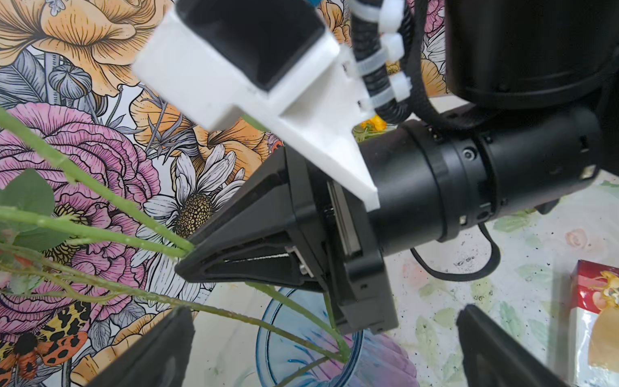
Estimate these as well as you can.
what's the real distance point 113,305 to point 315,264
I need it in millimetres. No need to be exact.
560 millimeters

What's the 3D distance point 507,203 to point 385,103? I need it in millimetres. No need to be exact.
73 millimeters

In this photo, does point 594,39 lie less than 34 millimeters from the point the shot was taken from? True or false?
false

